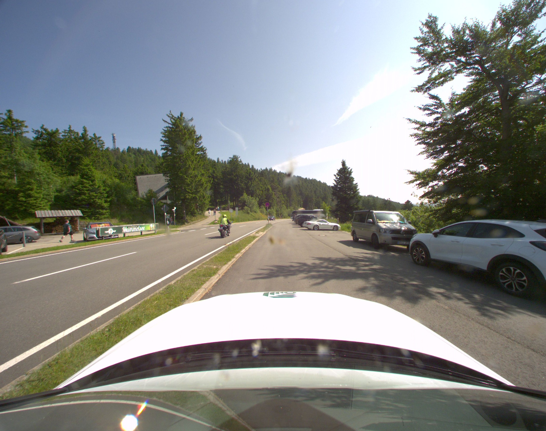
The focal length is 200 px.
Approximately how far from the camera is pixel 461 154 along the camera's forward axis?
9538 millimetres

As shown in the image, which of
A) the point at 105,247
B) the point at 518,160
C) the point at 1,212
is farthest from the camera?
the point at 1,212

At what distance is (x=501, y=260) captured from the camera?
452 centimetres

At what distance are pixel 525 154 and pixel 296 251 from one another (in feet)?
27.2

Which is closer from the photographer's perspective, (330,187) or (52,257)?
(52,257)

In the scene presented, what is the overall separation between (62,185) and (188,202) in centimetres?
2042

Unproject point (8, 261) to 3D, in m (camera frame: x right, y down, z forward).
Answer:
(-9.82, 1.71, 7.47)

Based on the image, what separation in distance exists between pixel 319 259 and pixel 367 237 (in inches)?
207

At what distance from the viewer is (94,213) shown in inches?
1159

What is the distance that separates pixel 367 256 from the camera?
7.70 m

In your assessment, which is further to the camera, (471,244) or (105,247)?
(105,247)

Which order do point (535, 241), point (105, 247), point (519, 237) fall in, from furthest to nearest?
point (105, 247), point (519, 237), point (535, 241)

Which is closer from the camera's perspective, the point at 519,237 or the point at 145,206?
the point at 519,237

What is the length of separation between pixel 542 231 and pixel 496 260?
37.2 inches

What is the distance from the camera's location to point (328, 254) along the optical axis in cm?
807

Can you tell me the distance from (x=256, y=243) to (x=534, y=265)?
9.93 m

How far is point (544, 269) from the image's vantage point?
366cm

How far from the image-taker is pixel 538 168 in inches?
275

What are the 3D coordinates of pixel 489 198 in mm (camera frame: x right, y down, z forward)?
(7662, -559, 7354)

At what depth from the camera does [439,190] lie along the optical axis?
9159 millimetres

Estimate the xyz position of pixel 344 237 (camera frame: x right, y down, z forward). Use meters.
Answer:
(5.21, 1.77, 15.83)

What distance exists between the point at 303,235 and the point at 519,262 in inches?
510

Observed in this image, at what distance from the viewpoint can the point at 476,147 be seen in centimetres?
735
